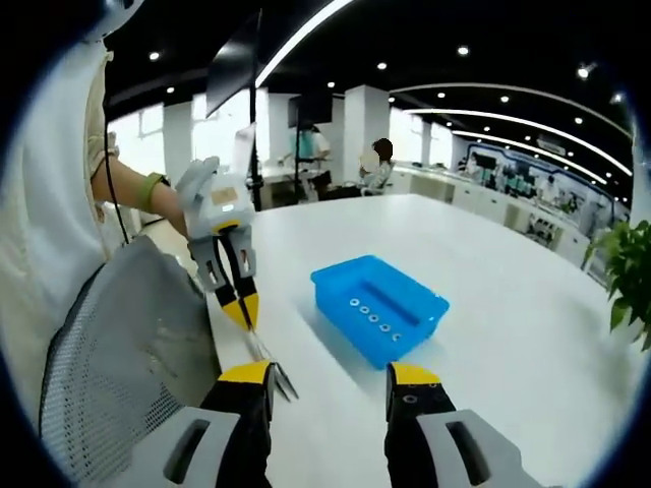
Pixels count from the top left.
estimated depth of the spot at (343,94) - 3831 millimetres
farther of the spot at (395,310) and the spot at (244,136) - the spot at (244,136)
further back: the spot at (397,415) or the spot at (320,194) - the spot at (320,194)
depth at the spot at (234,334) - 264 millimetres
